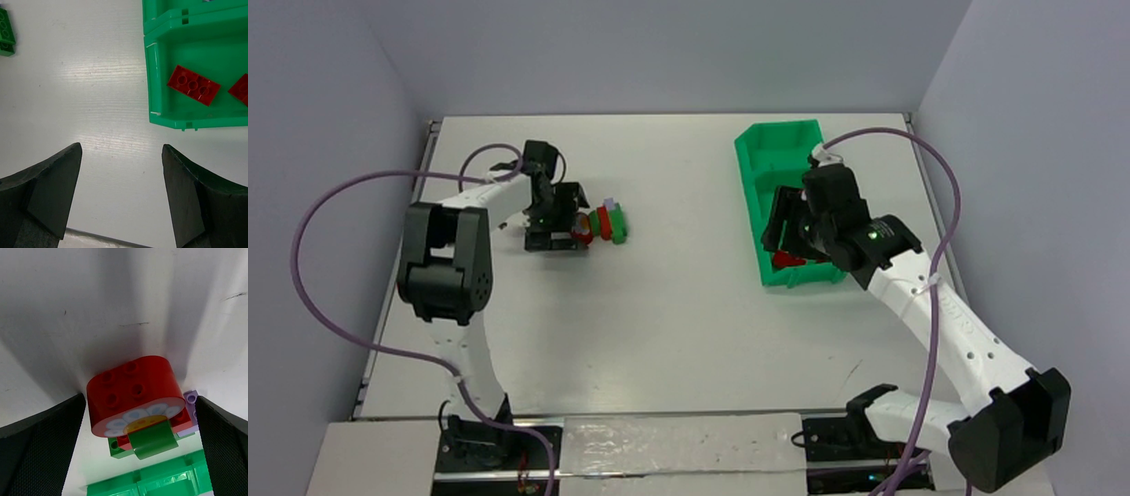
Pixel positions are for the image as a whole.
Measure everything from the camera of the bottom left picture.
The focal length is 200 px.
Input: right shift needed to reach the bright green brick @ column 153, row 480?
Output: yes
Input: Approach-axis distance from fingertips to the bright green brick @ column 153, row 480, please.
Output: 12 mm
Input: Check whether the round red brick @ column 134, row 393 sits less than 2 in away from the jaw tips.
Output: yes
